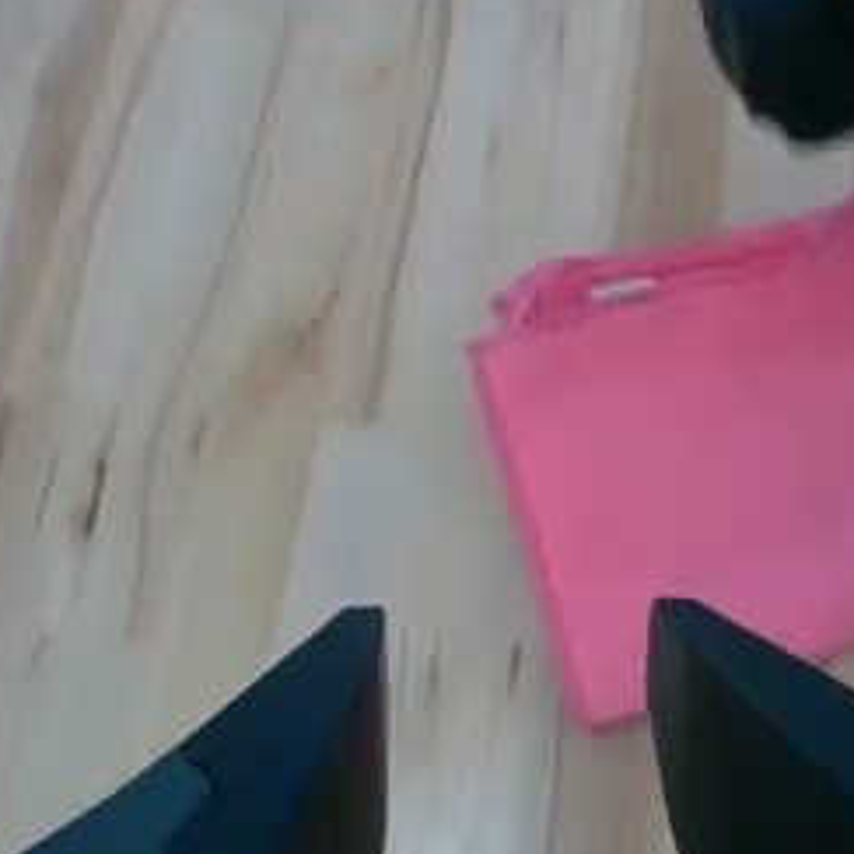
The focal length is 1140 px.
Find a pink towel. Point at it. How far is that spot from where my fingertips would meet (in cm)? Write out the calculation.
Where the fingertips would meet: pixel (511, 655), depth ≈ 11.0 cm
Pink towel: pixel (782, 446), depth ≈ 35.2 cm
Forward = object depth − fingertip depth = 35.2 − 11.0 = 24.2 cm
Right of the fingertips ≈ 10.7 cm
Down from the fingertips ≈ -2.2 cm
Total distance = √(forward² + right² + down²) = √(24.2² + 10.7² + (-2.2)²) = 26.6 cm
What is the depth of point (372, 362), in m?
0.409
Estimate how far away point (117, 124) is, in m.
0.476
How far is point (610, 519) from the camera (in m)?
0.356
